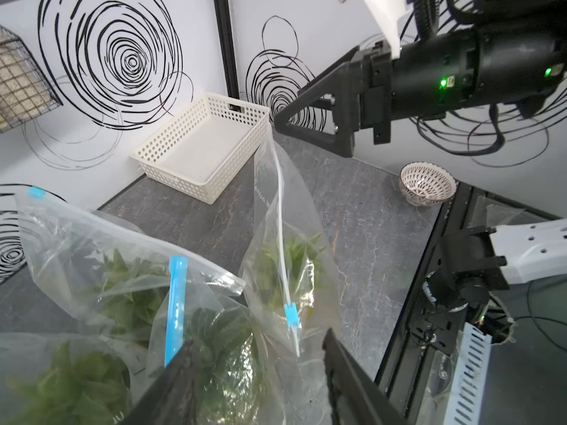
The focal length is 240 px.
Input: Does the surface at <260, 38> fall at a range of less than 30 cm from the camera?
A: No
B: Yes
Output: A
Input: What's the distance from my viewpoint to the surface at <360, 72>?
A: 11 cm
B: 54 cm
C: 18 cm
D: 31 cm
Output: C
Input: How far away from the viewer does the surface at <163, 104> sit?
A: 16 cm
B: 136 cm
C: 67 cm
D: 33 cm
Output: C
Input: I need to know which is nearer the camera, the surface at <487, 84> or the surface at <318, 357>.
A: the surface at <487, 84>
B: the surface at <318, 357>
Output: A
Input: In terms of distance to the camera, which is greater: the surface at <477, 336> or the surface at <518, 92>?
A: the surface at <518, 92>
B: the surface at <477, 336>
Output: B
